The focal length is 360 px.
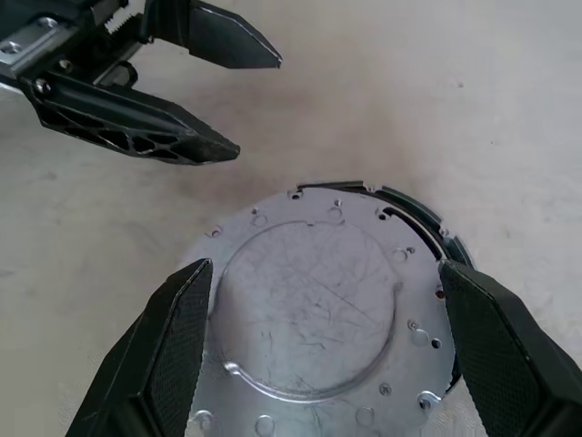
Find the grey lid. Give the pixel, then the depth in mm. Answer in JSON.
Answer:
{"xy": [314, 309], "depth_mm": 95}

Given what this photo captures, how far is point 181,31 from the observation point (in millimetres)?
164

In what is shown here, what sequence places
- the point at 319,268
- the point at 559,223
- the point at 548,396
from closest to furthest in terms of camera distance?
the point at 548,396, the point at 319,268, the point at 559,223

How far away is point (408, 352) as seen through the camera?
0.296ft

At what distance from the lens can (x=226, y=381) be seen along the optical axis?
0.297 ft

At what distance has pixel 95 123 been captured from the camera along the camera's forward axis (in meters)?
0.122

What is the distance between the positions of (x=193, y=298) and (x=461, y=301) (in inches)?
2.59

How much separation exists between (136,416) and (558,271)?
0.539ft

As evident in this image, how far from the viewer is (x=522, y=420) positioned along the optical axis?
6.3cm

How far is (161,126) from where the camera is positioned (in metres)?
0.122

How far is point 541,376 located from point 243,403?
0.063m

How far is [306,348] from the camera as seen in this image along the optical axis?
0.297 ft

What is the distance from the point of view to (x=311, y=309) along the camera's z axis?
96 millimetres

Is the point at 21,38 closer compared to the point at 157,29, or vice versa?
the point at 21,38

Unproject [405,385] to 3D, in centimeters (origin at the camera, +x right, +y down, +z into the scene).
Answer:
(2.8, 4.1, 8.7)

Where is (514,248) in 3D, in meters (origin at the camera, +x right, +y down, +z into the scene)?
(0.098, 0.014, 0.155)

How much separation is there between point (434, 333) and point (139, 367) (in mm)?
71

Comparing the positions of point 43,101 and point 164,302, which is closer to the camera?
point 164,302
